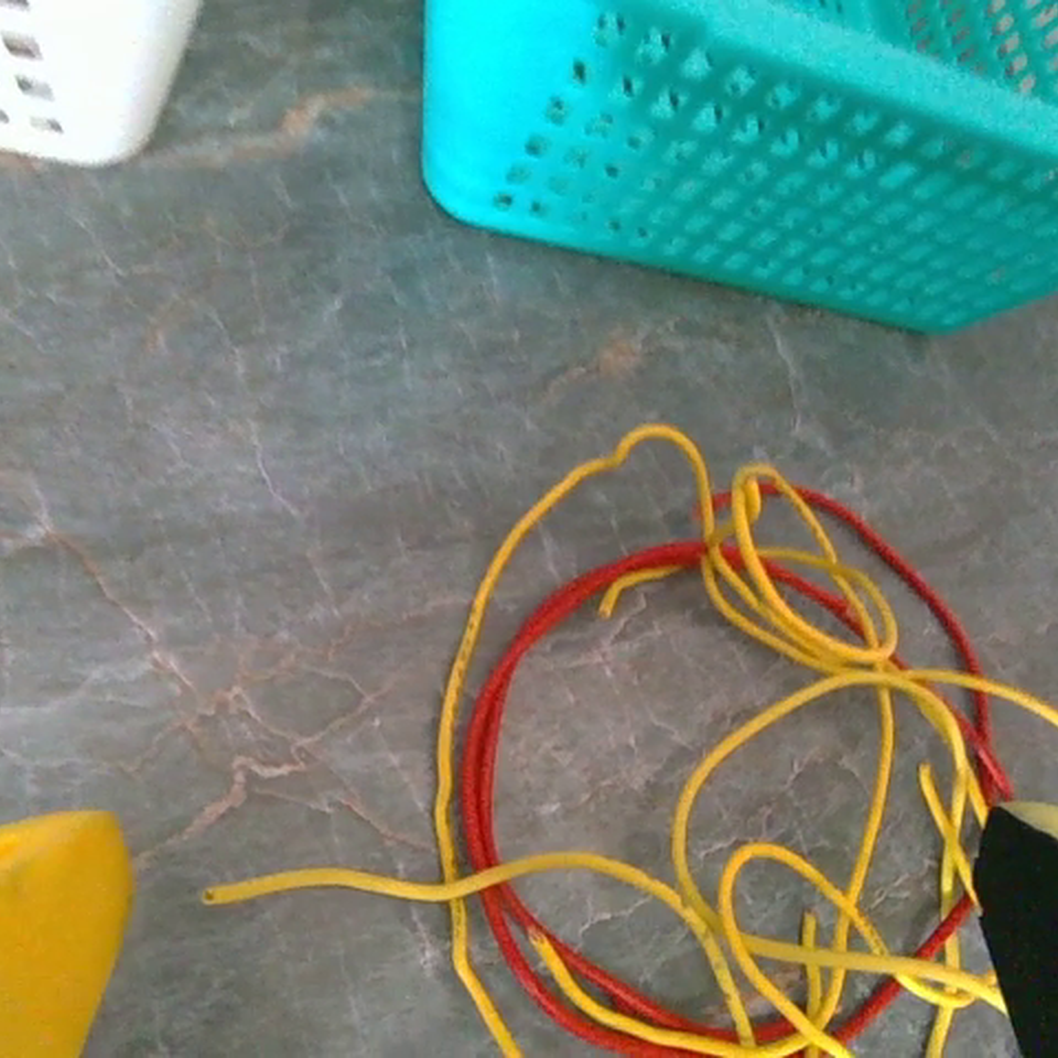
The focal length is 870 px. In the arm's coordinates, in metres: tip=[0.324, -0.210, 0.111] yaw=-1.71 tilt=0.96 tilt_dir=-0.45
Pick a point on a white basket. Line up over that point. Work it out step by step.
White basket: at (49, 78)
Where the gripper would land: (364, 892)
Error right in the image ≈ -0.086 m
Error up in the image ≈ 0.152 m
Image right, in the arm's axes = (cos(yaw), sin(yaw)) = (cos(-1.71), sin(-1.71)) = (-0.139, -0.990)
Image up, in the arm's axes = (-sin(yaw), cos(yaw)) = (0.990, -0.139)
Move = error right × image right + error up × image up = -0.086 × (-0.139, -0.990) + 0.152 × (0.990, -0.139) = (0.162, 0.064) m
Goal = tip + move = (0.324, -0.210) + (0.162, 0.064) = (0.486, -0.146) m
Length of the move = √(0.162² + 0.064²) = 0.174 m
Lined up already (within 0.02 m)? 0.174 ≥ 0.02, so no
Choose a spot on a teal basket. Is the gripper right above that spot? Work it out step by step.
Teal basket: at (911, 164)
Where the gripper would land: (364, 892)
Error right in the image ≈ 0.100 m
Error up in the image ≈ 0.157 m
Image right, in the arm's axes = (cos(yaw), sin(yaw)) = (cos(-1.71), sin(-1.71)) = (-0.139, -0.990)
Image up, in the arm's axes = (-sin(yaw), cos(yaw)) = (0.990, -0.139)
Move = error right × image right + error up × image up = 0.100 × (-0.139, -0.990) + 0.157 × (0.990, -0.139) = (0.142, -0.121) m
Goal = tip + move = (0.324, -0.210) + (0.142, -0.121) = (0.466, -0.331) m
Length of the move = √(0.142² + (-0.121)²) = 0.187 m
Lined up (within 0.02 m)? 0.187 ≥ 0.02, so no
